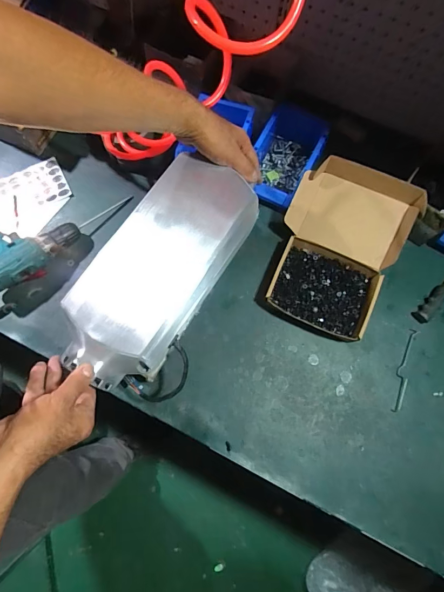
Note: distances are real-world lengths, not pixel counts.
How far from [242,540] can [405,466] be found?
2.709 feet

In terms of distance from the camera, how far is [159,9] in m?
0.71

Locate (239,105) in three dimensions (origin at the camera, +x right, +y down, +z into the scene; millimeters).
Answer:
(34, -371, 656)

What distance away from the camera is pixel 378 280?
0.61 meters

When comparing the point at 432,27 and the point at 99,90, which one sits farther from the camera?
the point at 432,27

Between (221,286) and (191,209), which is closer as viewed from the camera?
(191,209)

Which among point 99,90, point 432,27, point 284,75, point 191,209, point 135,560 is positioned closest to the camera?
point 99,90

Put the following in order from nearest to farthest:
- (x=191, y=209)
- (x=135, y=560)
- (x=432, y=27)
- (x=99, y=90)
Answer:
(x=99, y=90) < (x=191, y=209) < (x=432, y=27) < (x=135, y=560)

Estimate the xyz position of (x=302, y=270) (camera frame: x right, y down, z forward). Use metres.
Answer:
(0.152, -0.047, 0.636)

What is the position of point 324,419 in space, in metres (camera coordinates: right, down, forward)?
(0.175, 0.212, 0.578)

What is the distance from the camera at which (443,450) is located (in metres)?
0.57

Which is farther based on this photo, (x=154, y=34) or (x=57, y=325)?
(x=154, y=34)

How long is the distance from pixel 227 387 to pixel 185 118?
417 millimetres

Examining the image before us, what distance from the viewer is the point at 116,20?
0.79m

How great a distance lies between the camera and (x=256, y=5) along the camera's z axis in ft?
2.14

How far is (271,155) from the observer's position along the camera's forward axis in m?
0.72

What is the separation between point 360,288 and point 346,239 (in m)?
0.10

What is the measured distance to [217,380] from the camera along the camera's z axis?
0.59 metres

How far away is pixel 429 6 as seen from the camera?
53.3 cm

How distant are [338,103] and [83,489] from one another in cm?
103.3

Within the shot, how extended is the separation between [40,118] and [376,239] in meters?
0.53

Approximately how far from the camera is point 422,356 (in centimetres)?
61.1

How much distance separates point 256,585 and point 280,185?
1.25 m
